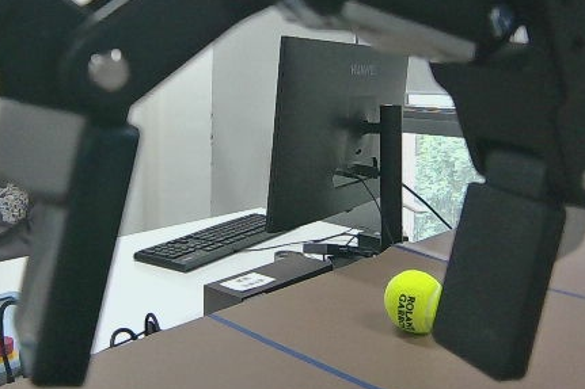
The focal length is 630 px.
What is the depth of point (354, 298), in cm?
81.1
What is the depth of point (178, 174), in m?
2.462
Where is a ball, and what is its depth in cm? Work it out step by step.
Pixel: (411, 293)
Opposite edges: (403, 329), (418, 271)
Size in the image = √((418 - 403)² + (329 - 271)²) = 60 px
Real size ≈ 6.5 cm
Depth = focal length · real size / size in the image = 630 · 6.5 / 60 = 68.2 cm
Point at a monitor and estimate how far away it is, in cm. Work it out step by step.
Pixel: (340, 95)
Opposite edges: (335, 216), (349, 43)
Size in the image = √((349 - 335)² + (216 - 43)²) = 174 px
Real size ≈ 32.0 cm
Depth = focal length · real size / size in the image = 630 · 32.0 / 174 = 115.9 cm
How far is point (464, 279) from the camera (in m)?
0.141
